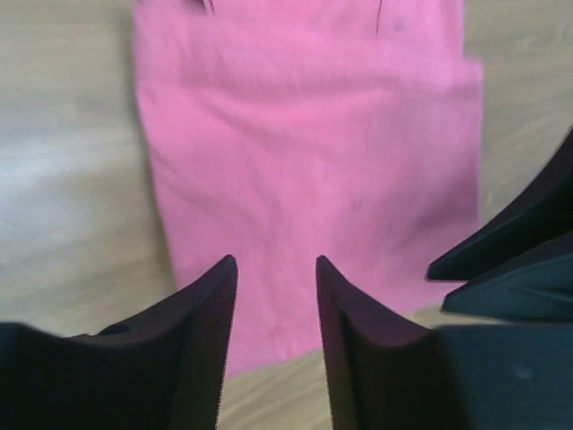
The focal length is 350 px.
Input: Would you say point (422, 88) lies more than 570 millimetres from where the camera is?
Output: No.
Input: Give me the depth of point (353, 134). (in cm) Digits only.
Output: 26
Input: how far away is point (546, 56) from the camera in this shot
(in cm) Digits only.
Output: 36
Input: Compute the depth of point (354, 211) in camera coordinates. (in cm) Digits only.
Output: 27
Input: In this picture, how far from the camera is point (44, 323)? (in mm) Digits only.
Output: 183
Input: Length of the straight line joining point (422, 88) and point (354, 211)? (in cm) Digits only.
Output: 12
